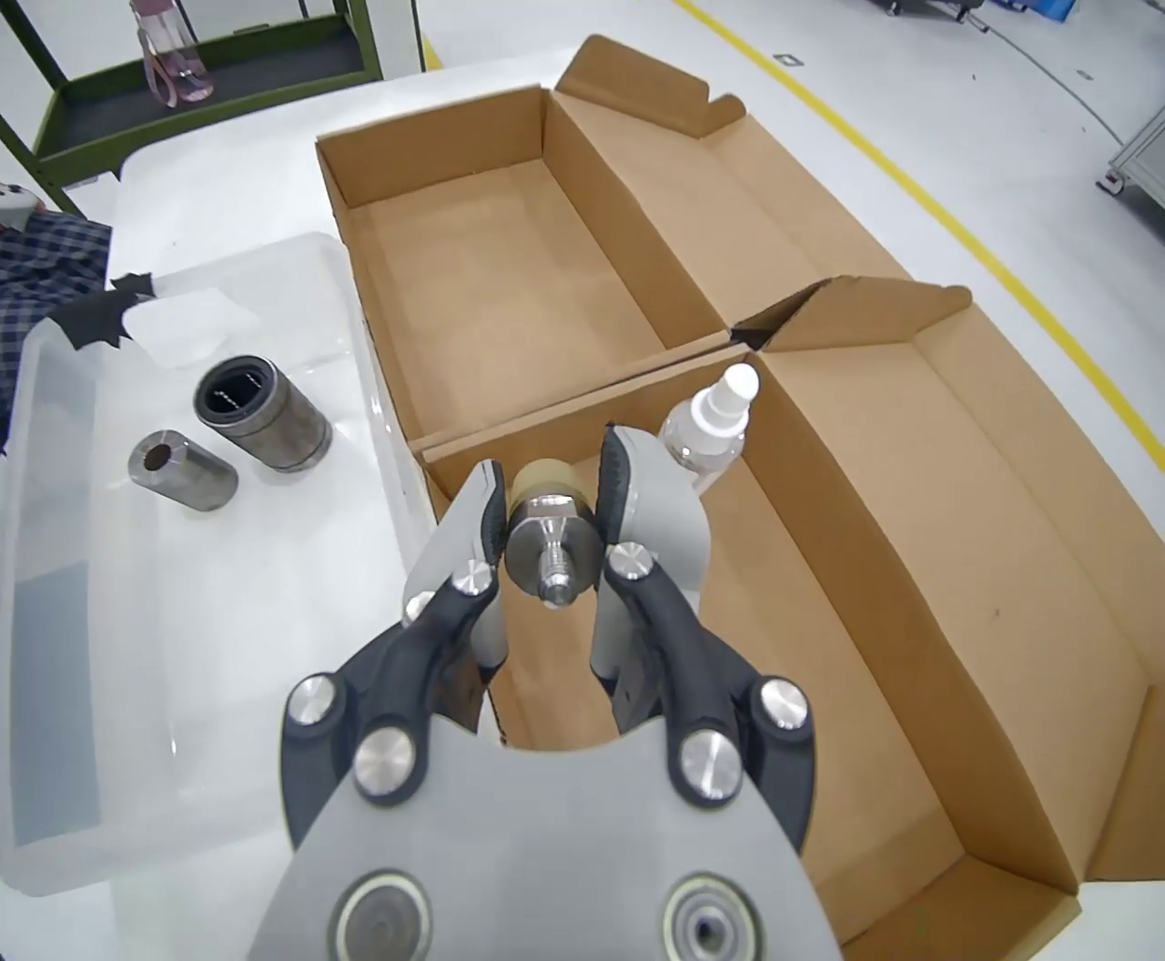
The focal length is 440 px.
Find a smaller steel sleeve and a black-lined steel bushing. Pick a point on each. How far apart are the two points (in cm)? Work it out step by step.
Smaller steel sleeve: pixel (179, 470), depth: about 25.6 cm
Black-lined steel bushing: pixel (260, 413), depth: about 24.7 cm
Offset in the image plane: about 6.6 cm
Depth offset = 25.6 - 24.7 = 0.9 cm
Distance = sqrt(offset in the image plane^2 + depth offset^2) = sqrt(6.6^2 + 0.9^2) = 6.7 cm
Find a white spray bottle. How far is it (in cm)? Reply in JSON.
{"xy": [714, 421], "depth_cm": 18.7}
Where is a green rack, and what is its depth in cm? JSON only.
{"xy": [273, 50], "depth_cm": 86.1}
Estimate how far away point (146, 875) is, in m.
0.21
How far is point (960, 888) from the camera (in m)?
0.20
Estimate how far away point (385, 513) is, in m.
0.30
